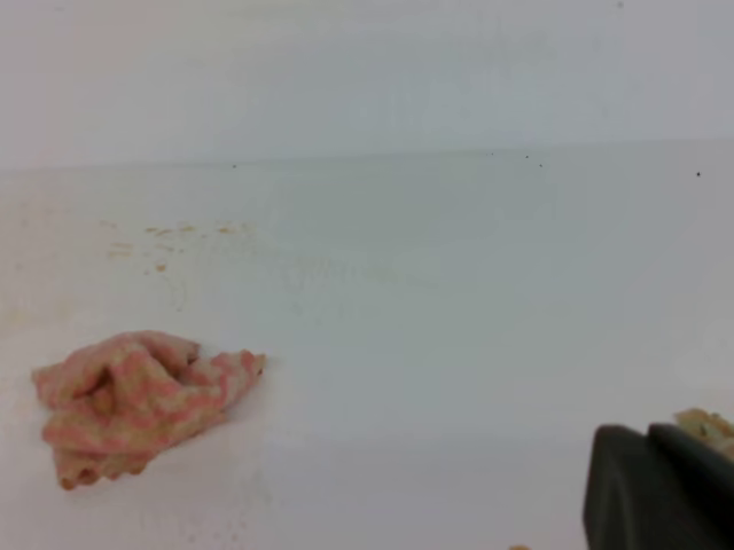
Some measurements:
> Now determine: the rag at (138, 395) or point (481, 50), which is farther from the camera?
point (481, 50)
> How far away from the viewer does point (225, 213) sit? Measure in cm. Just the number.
53.0
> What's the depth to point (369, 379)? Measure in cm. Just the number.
37.5
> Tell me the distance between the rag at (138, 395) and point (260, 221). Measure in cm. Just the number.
21.8
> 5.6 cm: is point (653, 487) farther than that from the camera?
yep
